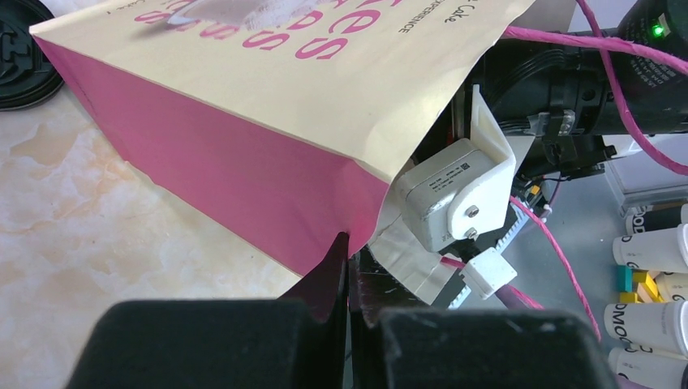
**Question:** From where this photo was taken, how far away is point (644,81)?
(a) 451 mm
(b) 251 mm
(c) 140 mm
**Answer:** c

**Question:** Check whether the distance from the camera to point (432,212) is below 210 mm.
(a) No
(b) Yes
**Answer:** b

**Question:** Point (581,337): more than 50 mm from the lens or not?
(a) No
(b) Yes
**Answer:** a

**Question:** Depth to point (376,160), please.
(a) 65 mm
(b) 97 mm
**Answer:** b

